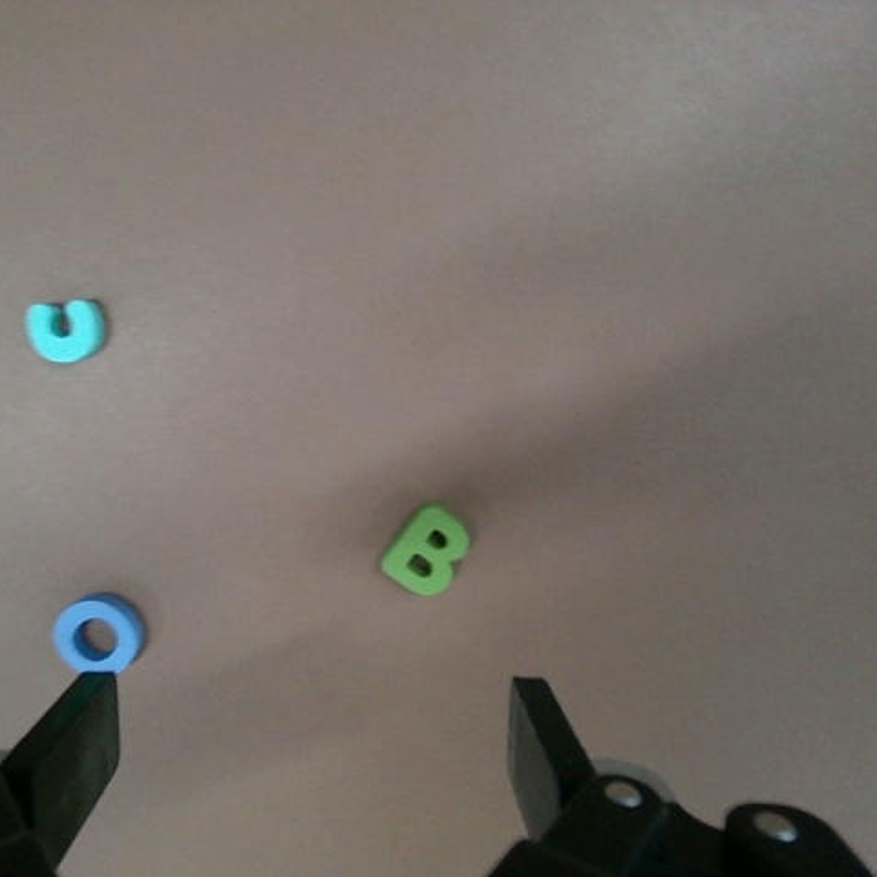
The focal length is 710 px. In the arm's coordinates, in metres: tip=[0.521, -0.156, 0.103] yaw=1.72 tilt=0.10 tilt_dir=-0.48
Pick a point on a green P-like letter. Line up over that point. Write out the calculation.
Green P-like letter: pixel (435, 539)
Where the gripper would land: (347, 562)
Offset right in the image ≈ 0.033 m
Offset up in the image ≈ 0.010 m
Image right, in the arm's axes = (cos(yaw), sin(yaw)) = (cos(1.72), sin(1.72)) = (-0.149, 0.989)
Image up, in the arm's axes = (-sin(yaw), cos(yaw)) = (-0.989, -0.149)
Move = offset right × image right + offset up × image up = 0.033 × (-0.149, 0.989) + 0.010 × (-0.989, -0.149) = (-0.015, 0.031) m
Target = tip + move = (0.521, -0.156) + (-0.015, 0.031) = (0.506, -0.125) m
Length of the move = √((-0.015)² + 0.031²) = 0.034 m
Lined up before the move (within 0.02 m)? 0.034 ≥ 0.02, so no
